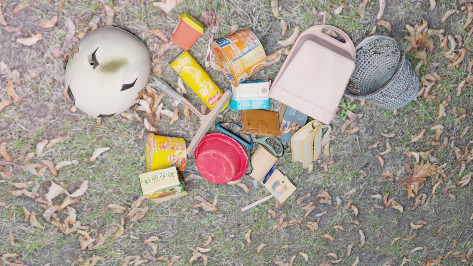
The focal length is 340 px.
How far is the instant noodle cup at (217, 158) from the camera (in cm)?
111.4
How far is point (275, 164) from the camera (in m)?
1.187
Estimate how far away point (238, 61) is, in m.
0.945
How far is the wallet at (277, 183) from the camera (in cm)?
126.3
